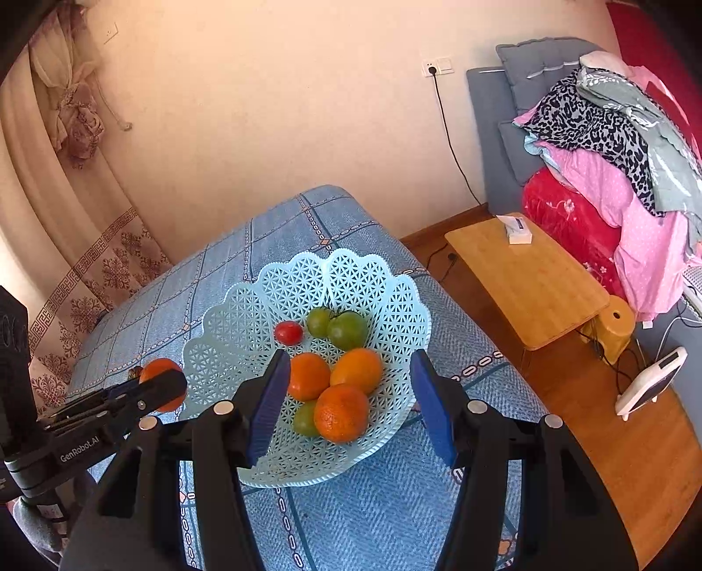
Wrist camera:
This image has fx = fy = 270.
Point 233,204 is it farther from camera than point 445,204? Return a boolean.
False

Camera-wise, point 367,93 or point 403,457, which is closer? Reply in plain English.
Of point 367,93 and point 403,457, the camera is closer to point 403,457.

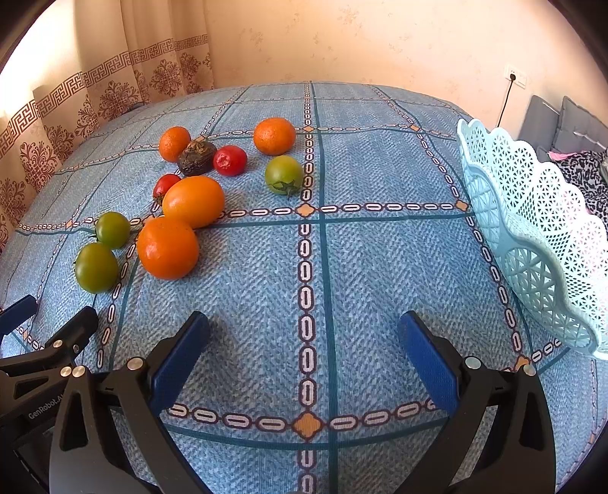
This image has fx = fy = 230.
Point 219,374 is it farther from camera than point 382,139? Return a boolean.
False

Camera-wise, point 373,97 or point 406,306, which is closer? Reply in plain English.
Of point 373,97 and point 406,306, the camera is closer to point 406,306.

